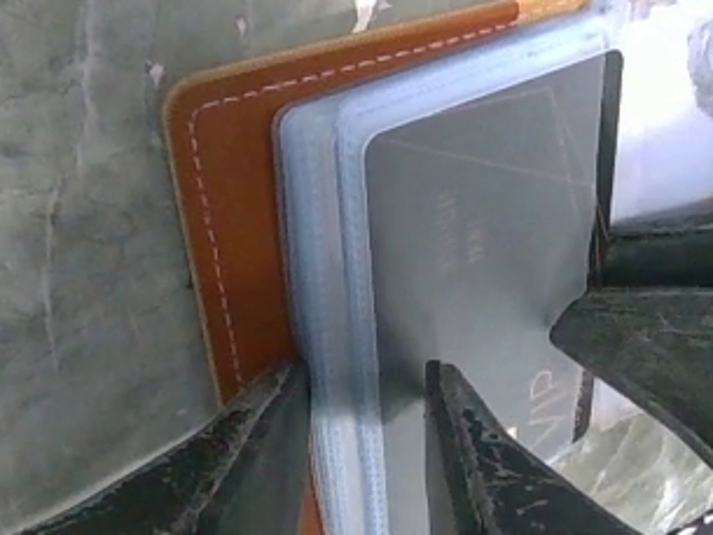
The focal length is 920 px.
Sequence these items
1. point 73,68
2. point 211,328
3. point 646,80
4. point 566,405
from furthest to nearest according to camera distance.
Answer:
point 566,405, point 646,80, point 211,328, point 73,68

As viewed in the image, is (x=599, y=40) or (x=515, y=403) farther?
(x=515, y=403)

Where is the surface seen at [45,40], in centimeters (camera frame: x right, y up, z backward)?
(-3.8, 2.7, -11.3)

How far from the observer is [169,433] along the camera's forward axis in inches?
5.83

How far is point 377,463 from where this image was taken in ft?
0.528

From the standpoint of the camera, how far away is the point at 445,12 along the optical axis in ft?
0.458

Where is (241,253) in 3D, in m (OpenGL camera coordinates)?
(-0.016, 0.002, -0.135)

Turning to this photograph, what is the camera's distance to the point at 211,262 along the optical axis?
134 mm

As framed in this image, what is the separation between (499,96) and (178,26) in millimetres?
49

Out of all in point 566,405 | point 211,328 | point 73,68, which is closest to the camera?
point 73,68

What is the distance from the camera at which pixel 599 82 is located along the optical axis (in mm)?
152

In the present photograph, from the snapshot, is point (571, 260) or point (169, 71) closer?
point (169, 71)

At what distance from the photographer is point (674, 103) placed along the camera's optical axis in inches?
6.50

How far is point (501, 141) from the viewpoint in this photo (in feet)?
0.472

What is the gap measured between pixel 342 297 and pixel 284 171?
0.023m

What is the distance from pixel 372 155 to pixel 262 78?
0.019 metres

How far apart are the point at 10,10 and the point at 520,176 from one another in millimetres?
80

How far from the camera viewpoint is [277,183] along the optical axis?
0.131 m

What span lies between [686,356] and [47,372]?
10.0cm

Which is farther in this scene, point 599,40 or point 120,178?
point 599,40

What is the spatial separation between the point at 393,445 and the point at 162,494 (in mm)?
75

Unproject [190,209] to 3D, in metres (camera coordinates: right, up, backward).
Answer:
(-0.023, 0.008, -0.128)

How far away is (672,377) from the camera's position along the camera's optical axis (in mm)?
154
